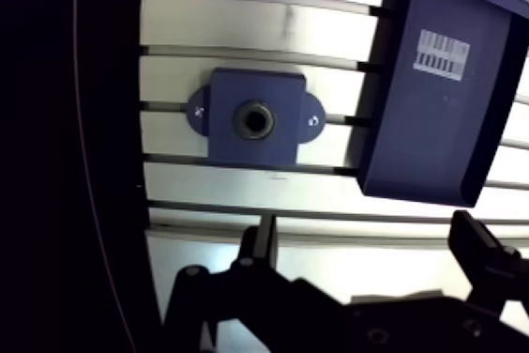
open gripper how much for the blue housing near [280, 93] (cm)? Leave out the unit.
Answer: 8
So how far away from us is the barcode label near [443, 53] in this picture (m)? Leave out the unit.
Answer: 0.28
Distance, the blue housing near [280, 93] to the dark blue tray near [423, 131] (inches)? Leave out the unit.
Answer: 5
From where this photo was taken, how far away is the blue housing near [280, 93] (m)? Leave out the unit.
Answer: 0.28
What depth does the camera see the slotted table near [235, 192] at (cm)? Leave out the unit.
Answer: 34
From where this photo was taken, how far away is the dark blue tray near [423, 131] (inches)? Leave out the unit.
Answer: 13
